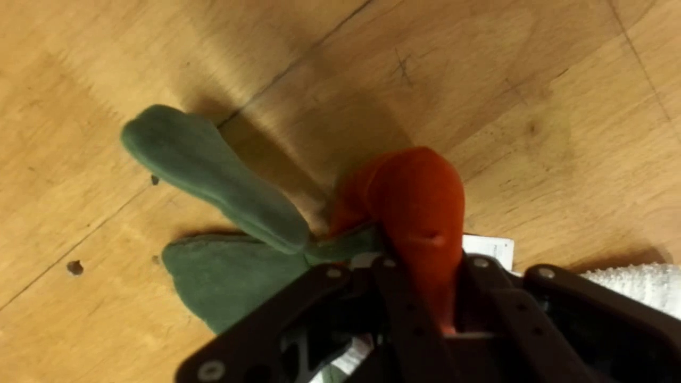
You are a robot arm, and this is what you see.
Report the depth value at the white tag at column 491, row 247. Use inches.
8.0 inches.
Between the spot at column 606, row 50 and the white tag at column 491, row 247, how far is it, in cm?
10.3 centimetres.
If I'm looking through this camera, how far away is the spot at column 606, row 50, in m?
0.168 metres.
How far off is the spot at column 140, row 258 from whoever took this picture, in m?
0.218 metres.
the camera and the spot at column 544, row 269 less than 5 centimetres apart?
No.
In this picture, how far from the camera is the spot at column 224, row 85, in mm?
182 millimetres.
